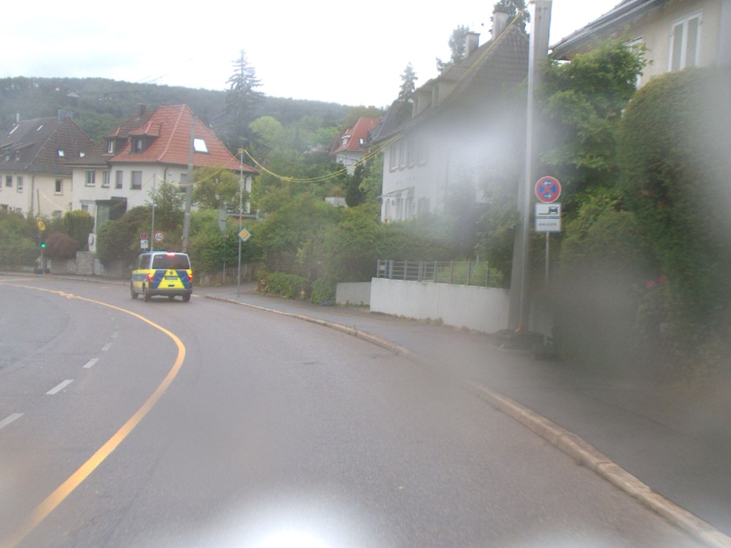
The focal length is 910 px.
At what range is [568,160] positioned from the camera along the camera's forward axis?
51.6 ft

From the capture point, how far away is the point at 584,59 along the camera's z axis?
1659 centimetres

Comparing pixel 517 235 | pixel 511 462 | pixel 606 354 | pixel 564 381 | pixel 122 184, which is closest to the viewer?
pixel 511 462

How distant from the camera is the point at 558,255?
17.1 metres

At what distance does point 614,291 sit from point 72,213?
73382 mm

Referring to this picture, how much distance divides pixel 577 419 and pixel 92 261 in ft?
204

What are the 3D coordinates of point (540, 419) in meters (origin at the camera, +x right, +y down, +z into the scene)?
(1.71, 1.36, 8.83)

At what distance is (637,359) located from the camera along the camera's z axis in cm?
1293

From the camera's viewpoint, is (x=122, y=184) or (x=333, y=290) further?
(x=122, y=184)

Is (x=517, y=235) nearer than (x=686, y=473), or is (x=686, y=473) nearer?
(x=686, y=473)

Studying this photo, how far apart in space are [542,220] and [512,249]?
332cm

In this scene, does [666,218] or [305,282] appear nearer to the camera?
[666,218]

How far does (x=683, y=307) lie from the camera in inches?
425

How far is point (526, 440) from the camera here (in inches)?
325

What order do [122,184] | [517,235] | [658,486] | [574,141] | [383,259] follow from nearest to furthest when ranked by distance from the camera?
1. [658,486]
2. [574,141]
3. [517,235]
4. [383,259]
5. [122,184]

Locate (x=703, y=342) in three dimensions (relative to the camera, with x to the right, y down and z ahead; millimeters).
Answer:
(4036, 772, 10726)

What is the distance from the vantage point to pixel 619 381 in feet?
37.7

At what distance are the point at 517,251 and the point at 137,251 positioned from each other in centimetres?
4700

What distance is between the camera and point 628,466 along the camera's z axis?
22.4ft

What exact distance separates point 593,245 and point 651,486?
8118 millimetres

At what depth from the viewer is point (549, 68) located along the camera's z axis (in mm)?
16233

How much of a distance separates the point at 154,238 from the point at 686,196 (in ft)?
145

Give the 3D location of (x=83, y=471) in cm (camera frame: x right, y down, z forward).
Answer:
(-214, 143, 691)
